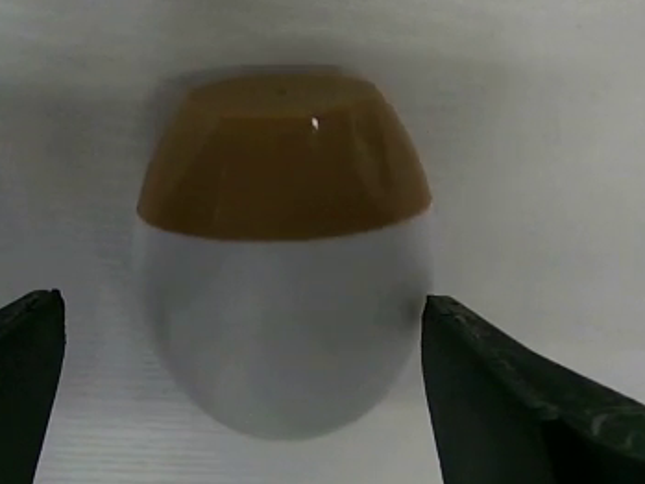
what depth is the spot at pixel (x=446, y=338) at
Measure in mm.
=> Depth: 131 mm.
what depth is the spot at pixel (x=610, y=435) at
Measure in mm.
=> Depth: 79 mm.
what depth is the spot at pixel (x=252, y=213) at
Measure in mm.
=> Depth: 134 mm.
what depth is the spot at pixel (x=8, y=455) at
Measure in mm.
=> Depth: 117 mm.
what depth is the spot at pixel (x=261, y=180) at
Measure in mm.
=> Depth: 130 mm.
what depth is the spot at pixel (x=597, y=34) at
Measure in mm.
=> Depth: 143 mm.
